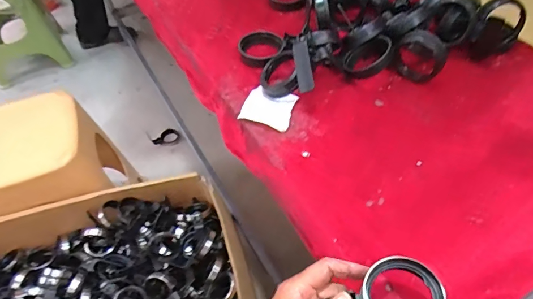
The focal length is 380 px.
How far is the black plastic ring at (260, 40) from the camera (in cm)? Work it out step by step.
Endpoints: (237, 45), (284, 45)
Physical size ≈ 7.5 cm
Size in the image = 284 - 237 = 47 px
Distance = focal length × physical size / size in the image = 380 × 7.5 / 47 = 60.6 cm
